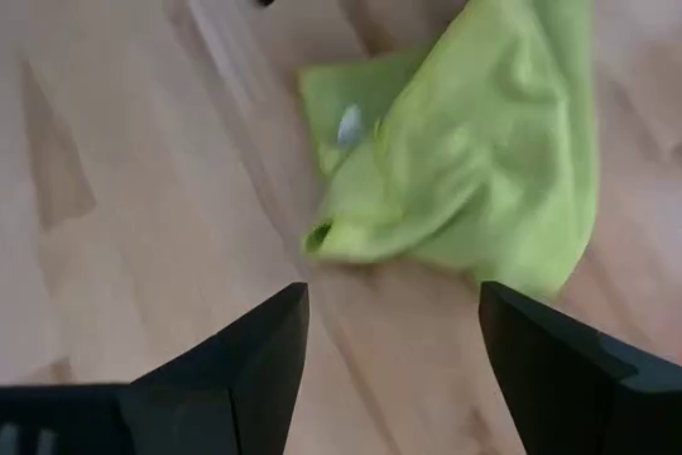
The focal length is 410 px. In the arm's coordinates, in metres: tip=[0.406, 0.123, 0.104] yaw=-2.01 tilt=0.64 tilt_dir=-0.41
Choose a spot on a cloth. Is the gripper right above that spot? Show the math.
Cloth: pixel (479, 152)
Going straight down, the gripper lands at: (383, 323)
Error right in the picture ≈ 0.049 m
Error up in the picture ≈ 0.084 m
Picture right, in the arm's axes = (cos(yaw), sin(yaw)) = (cos(-2.01), sin(-2.01)) = (-0.425, -0.905)
Picture up, in the arm's axes = (-sin(yaw), cos(yaw)) = (0.905, -0.425)
Move = error right × picture right + error up × picture up = 0.049 × (-0.425, -0.905) + 0.084 × (0.905, -0.425) = (0.055, -0.080) m
New position = tip + move = (0.406, 0.123) + (0.055, -0.080) = (0.461, 0.043) m
Distance to move = √(0.055² + (-0.080)²) = 0.097 m
Lined up (within 0.02 m)? 0.097 ≥ 0.02, so no
